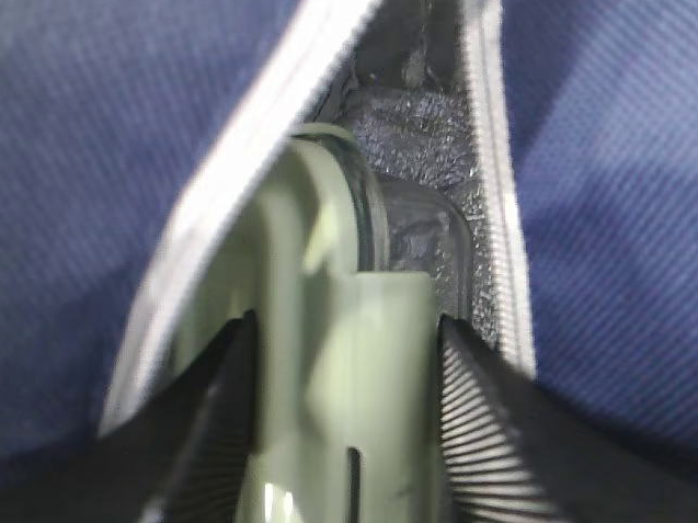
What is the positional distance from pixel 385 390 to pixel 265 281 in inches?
1.16

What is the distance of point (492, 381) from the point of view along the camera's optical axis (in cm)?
9.0

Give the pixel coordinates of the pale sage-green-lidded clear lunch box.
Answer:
(338, 382)

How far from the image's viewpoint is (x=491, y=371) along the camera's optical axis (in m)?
0.093

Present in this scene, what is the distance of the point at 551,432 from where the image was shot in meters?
0.076

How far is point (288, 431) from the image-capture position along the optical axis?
98 millimetres

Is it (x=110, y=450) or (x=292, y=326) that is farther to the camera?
(x=292, y=326)

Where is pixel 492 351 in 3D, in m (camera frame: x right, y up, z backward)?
(0.027, -0.017, -0.102)

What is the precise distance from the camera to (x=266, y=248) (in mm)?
100

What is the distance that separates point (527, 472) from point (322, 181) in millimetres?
57

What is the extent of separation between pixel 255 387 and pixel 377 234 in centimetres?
3.8

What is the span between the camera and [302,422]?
0.096 metres

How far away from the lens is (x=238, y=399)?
0.094 metres

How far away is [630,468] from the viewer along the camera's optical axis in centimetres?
6.7

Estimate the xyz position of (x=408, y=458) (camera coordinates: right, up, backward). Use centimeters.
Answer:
(1.0, -3.4, -9.4)

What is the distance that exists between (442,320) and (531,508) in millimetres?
54

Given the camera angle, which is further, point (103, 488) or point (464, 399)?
point (464, 399)
